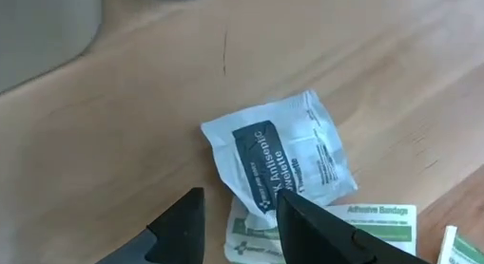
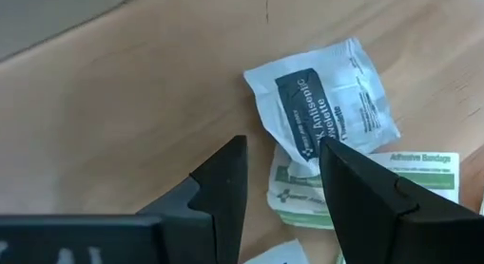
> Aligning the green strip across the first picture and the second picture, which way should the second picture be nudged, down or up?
Down.
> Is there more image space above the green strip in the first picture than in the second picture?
Yes.
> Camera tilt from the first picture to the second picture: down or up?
Down.
